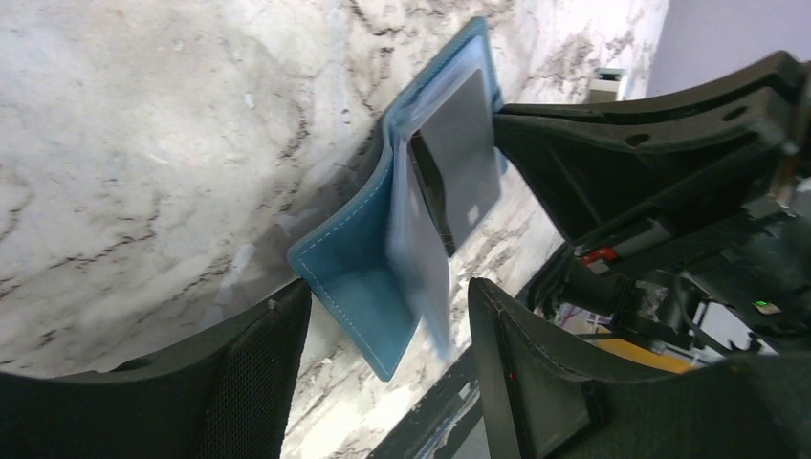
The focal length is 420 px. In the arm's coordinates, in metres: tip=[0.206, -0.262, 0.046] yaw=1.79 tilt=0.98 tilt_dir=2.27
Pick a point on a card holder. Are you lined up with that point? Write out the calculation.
Card holder: at (367, 292)
Where the gripper would land if lowered vertically: (347, 267)
Gap right in the image ~ 0.009 m
Gap up in the image ~ -0.015 m
Image right, in the arm's axes = (cos(yaw), sin(yaw)) = (cos(1.79), sin(1.79)) = (-0.217, 0.976)
Image up, in the arm's axes = (-sin(yaw), cos(yaw)) = (-0.976, -0.217)
Move = gap right * image right + gap up * image up = 0.009 * (-0.217, 0.976) + (-0.015) * (-0.976, -0.217) = (0.013, 0.012) m
Target = tip + move = (0.206, -0.262) + (0.013, 0.012) = (0.219, -0.250) m
Length of the move = sqrt(0.013**2 + 0.012**2) = 0.018 m
Lined up (within 0.02 m)? 0.018 < 0.02, so yes
